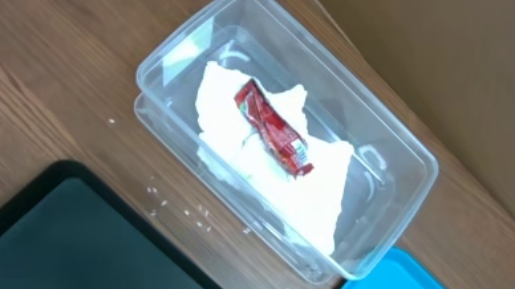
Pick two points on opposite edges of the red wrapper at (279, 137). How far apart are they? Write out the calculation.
Real size ≈ 13.4 cm
Endpoints: (240, 90), (308, 171)
Apparent size = √((308 - 240)² + (171 - 90)²) = 106 px
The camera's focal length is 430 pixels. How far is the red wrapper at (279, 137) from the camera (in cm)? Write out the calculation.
Depth = focal length × real size / apparent size = 430 × 13.4 / 106 = 54.4 cm
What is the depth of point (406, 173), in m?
0.548
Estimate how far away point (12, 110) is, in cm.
47.5
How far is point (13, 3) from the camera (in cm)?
49.9
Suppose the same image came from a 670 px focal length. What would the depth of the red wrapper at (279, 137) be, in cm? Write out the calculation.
Depth = focal length × real size / apparent size = 670 × 13.4 / 106 = 84.7 cm
